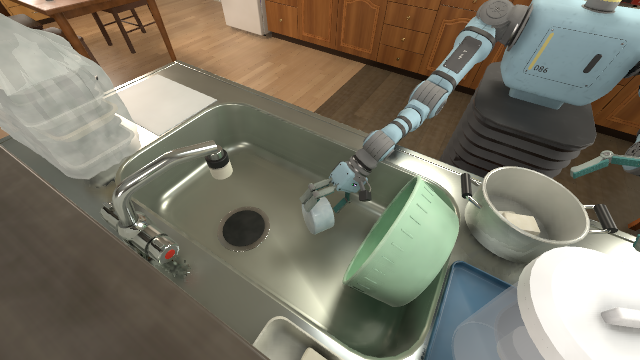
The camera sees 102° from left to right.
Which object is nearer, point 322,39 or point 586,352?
point 586,352

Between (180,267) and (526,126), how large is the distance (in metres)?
0.923

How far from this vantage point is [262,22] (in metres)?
3.174

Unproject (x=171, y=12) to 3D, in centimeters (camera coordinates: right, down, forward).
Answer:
(-216.5, -244.1, 379.8)

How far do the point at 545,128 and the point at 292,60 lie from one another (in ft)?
8.739

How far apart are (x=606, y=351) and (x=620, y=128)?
289.4cm

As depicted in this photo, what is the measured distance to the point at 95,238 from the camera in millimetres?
320

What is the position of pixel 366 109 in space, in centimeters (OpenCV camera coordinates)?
(41.6, -63.0, 233.0)

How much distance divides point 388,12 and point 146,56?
102.12 inches

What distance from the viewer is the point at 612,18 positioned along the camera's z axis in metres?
0.613

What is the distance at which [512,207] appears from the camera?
60.1 centimetres

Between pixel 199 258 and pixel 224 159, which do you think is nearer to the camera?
pixel 224 159

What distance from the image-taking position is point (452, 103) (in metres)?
2.435

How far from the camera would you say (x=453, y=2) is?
2107mm

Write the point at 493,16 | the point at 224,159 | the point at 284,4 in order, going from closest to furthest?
1. the point at 224,159
2. the point at 493,16
3. the point at 284,4

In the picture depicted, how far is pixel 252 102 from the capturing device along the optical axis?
0.856 m

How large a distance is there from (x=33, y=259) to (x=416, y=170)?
2.298ft

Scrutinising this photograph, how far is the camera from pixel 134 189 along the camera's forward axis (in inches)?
16.10

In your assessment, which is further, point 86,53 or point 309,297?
point 86,53

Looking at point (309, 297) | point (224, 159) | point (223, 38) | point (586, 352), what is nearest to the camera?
point (586, 352)

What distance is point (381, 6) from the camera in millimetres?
2397

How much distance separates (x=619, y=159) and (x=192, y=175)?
100.5 centimetres

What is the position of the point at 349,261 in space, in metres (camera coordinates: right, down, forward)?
(0.079, 0.219, 0.699)
